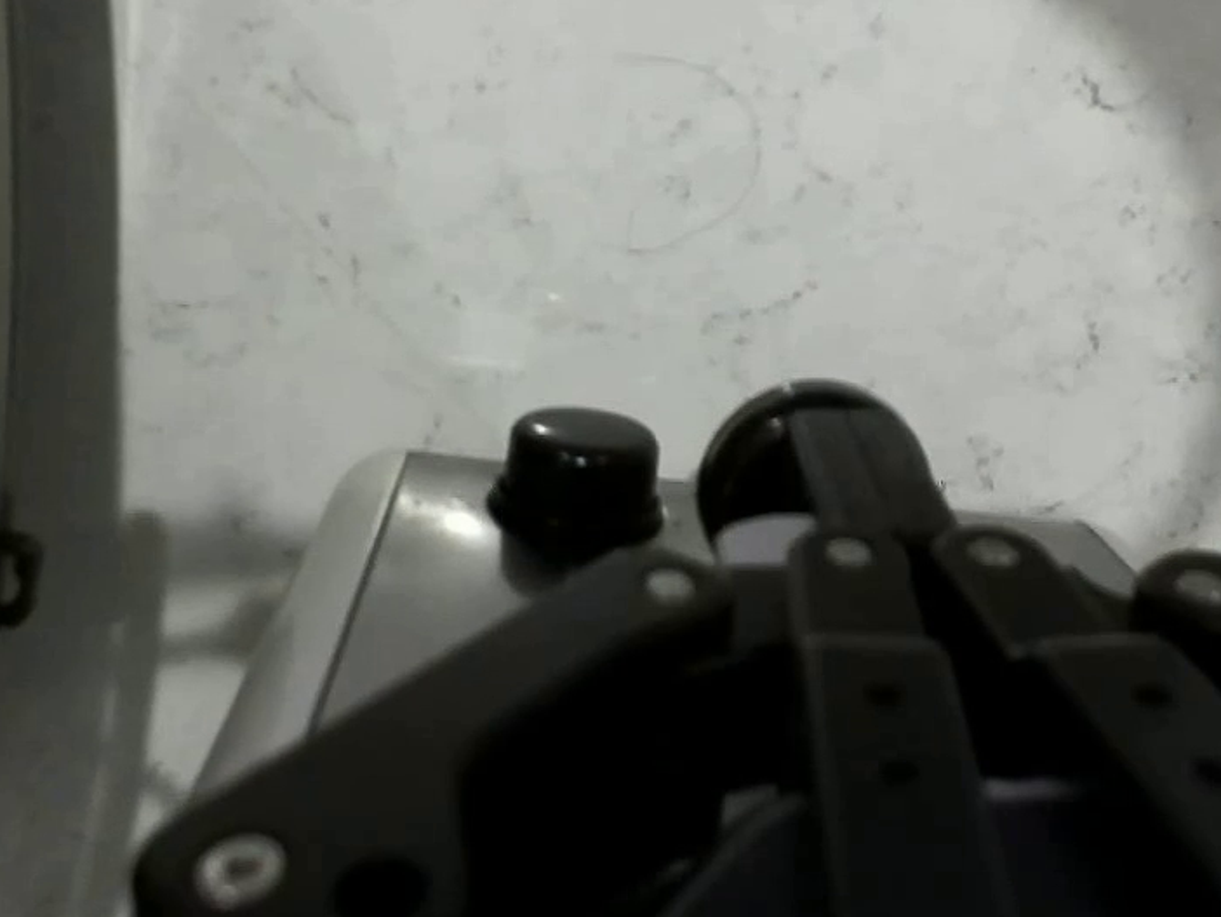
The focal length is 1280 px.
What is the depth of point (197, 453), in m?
0.262
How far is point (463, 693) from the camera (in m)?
0.104
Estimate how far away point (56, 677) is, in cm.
27.5
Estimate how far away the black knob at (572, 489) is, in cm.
20.9
